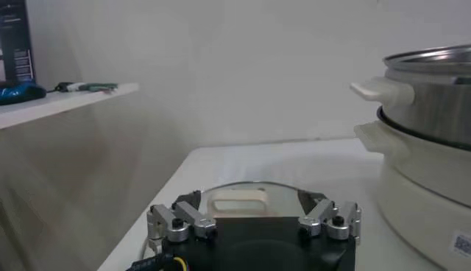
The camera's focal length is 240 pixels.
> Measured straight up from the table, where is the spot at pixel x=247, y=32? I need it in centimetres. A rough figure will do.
29 cm.
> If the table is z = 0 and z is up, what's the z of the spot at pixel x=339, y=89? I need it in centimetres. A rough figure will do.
13 cm.
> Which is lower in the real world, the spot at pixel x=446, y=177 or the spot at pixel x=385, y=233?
The spot at pixel x=385, y=233.
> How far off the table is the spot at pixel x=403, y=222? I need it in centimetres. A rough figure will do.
4 cm.
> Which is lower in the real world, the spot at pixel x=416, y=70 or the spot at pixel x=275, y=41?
The spot at pixel x=416, y=70.
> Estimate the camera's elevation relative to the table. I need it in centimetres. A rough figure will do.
25 cm.
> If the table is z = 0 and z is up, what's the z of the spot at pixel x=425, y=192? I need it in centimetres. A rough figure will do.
9 cm.
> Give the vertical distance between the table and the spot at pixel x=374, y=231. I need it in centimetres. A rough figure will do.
0 cm.
